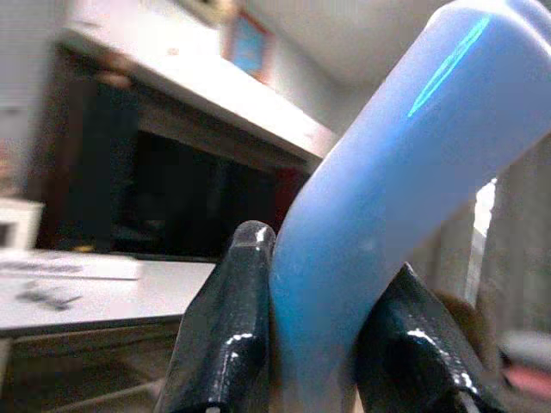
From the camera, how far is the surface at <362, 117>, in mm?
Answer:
64mm, roughly.
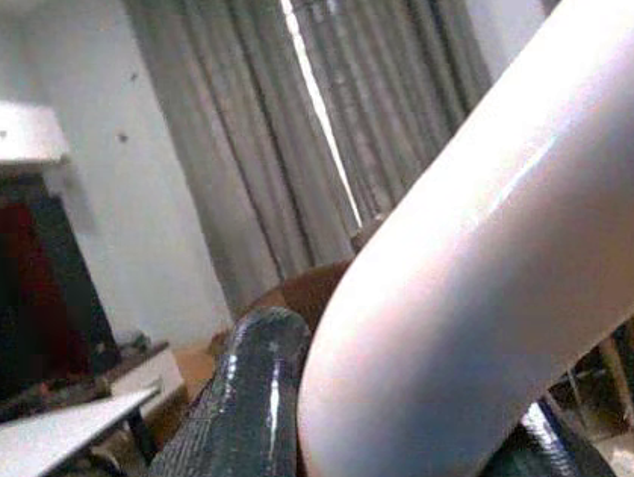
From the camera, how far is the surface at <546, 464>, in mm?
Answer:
61mm, roughly.
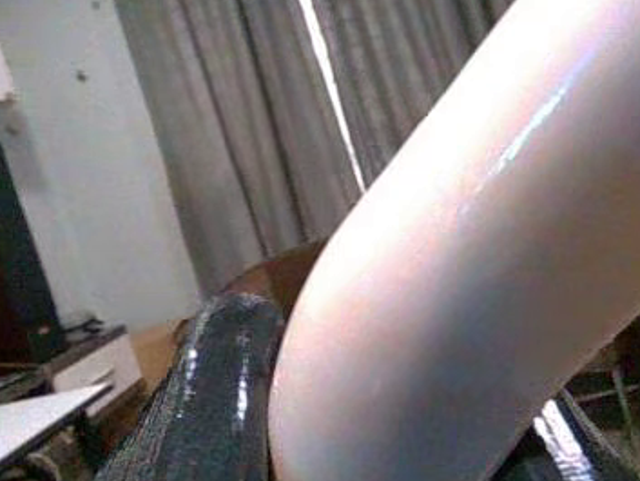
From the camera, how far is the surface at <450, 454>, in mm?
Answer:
61mm, roughly.
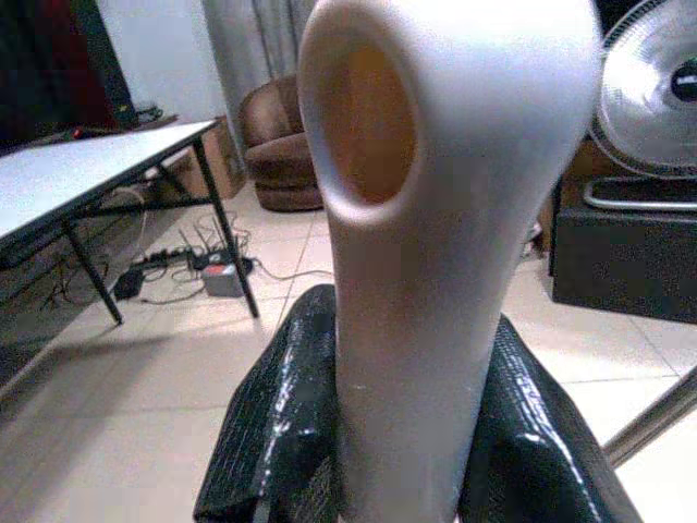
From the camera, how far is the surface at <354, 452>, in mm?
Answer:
65mm, roughly.
